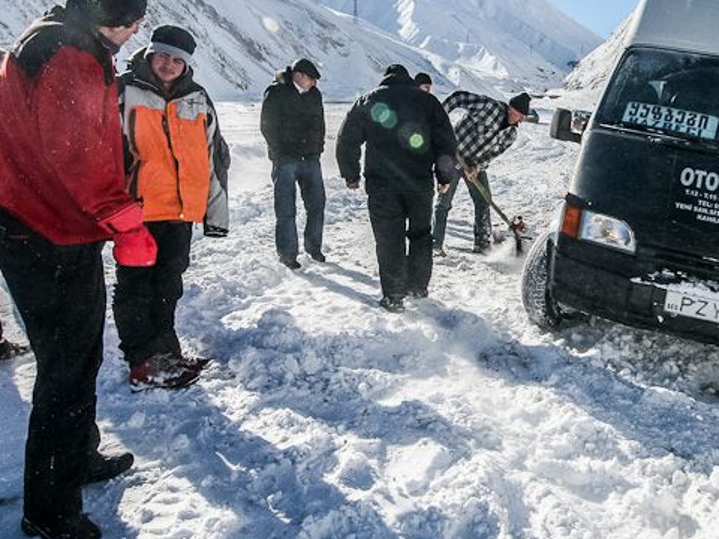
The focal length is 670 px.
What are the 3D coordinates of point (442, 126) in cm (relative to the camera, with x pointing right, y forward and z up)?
(65, 499, 110)

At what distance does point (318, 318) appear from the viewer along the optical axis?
4.90 m

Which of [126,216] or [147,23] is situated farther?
[147,23]

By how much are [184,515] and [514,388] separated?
5.70 ft

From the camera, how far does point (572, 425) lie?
10.6 ft

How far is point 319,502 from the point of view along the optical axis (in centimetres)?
289

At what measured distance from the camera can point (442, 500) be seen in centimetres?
278

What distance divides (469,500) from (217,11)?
62967 millimetres

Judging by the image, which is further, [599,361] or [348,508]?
[599,361]

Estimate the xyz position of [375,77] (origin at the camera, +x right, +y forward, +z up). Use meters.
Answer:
(2.17, 75.75, 22.18)

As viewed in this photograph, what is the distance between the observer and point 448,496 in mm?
2803

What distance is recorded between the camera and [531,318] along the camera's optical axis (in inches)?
174

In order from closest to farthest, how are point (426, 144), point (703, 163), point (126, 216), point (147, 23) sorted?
point (126, 216)
point (703, 163)
point (426, 144)
point (147, 23)

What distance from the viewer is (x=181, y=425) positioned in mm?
3611

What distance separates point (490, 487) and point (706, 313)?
1.47 m

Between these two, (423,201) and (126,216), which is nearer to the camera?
(126,216)

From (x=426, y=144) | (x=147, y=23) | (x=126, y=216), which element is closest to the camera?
(x=126, y=216)

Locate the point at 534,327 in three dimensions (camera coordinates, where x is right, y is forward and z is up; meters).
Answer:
(1.22, 4.52, -0.40)

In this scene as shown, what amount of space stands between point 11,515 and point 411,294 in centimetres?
288

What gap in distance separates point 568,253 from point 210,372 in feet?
7.10

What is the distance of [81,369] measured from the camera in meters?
2.86

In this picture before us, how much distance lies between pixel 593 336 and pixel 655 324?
35.7 inches

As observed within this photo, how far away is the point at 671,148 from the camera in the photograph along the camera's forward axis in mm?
3664
